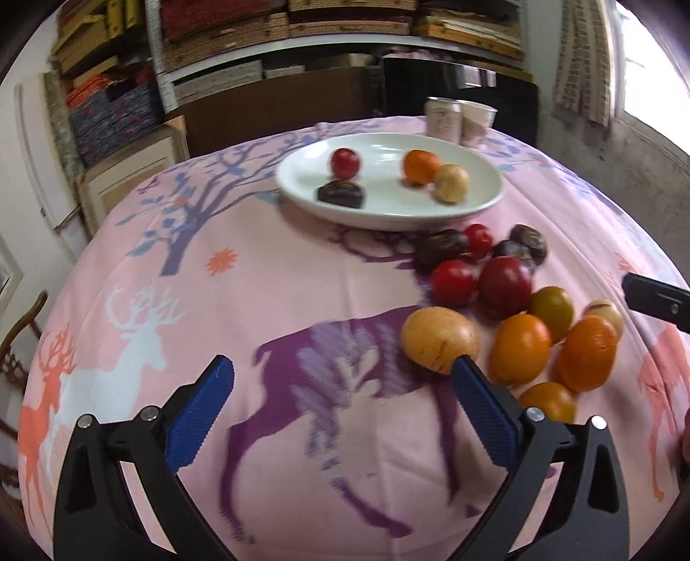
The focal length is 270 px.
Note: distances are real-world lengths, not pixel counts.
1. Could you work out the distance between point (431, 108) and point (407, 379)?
about 17.1in
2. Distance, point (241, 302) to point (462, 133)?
about 18.4in
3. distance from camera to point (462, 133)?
about 15.6in
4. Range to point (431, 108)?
about 14.3in
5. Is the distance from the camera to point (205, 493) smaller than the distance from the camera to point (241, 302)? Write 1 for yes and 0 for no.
1
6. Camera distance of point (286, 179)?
about 10.2in
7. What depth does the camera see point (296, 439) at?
about 4.7in
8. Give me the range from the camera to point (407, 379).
about 5.5in
